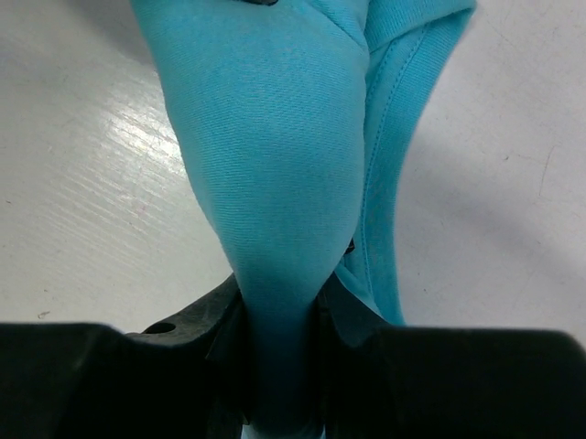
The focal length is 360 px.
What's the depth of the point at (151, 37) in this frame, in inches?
I'd estimate 3.7 inches.
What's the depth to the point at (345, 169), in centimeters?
It's 9.7 centimeters away.
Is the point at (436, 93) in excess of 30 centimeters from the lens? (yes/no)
No.
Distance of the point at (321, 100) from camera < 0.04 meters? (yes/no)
No.
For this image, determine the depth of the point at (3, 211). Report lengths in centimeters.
The camera is 15.2 centimeters from the point at (3, 211).
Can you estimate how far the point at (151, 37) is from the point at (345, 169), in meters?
Best guess: 0.062 meters.
